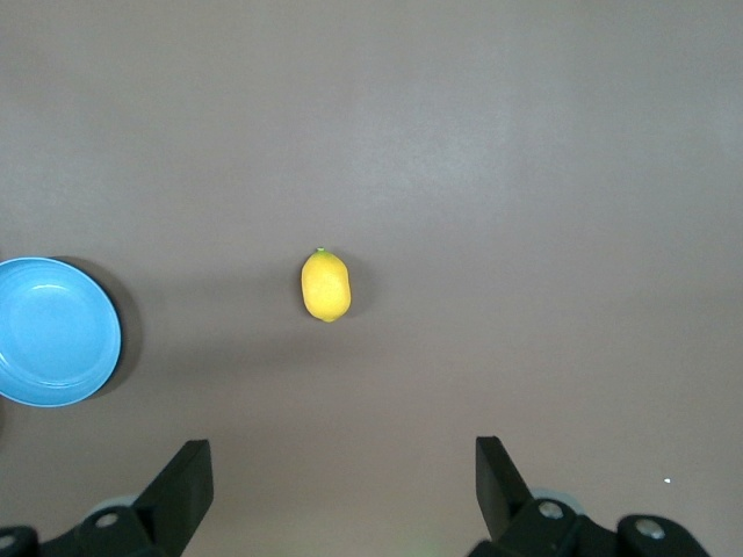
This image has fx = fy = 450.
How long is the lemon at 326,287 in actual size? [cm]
8.7

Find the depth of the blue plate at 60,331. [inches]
22.9

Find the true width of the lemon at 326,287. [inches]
2.2

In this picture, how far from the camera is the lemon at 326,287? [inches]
21.2

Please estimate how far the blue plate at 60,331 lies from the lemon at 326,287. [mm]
361

